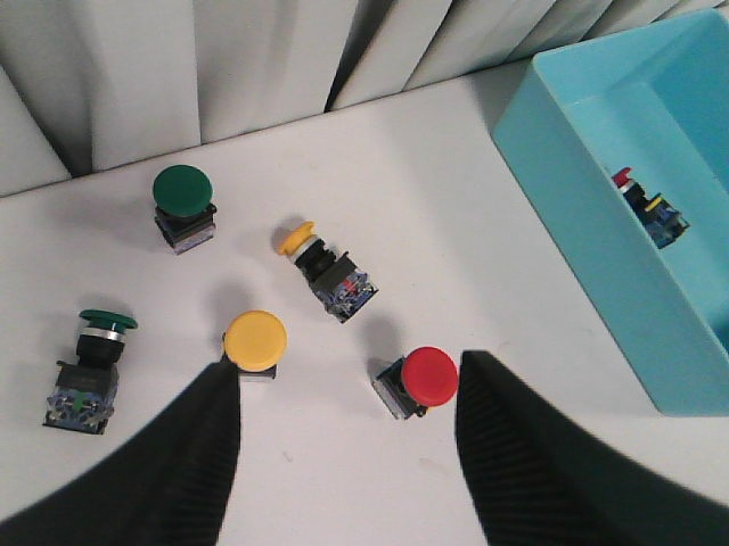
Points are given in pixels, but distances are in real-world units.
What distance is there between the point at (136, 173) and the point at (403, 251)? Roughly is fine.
23 cm
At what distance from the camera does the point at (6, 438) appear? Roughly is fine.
36 cm
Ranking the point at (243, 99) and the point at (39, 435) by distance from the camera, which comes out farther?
the point at (243, 99)
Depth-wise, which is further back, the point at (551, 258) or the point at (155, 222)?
the point at (551, 258)
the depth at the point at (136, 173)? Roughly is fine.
45 cm
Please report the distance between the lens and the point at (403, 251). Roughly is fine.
48 cm
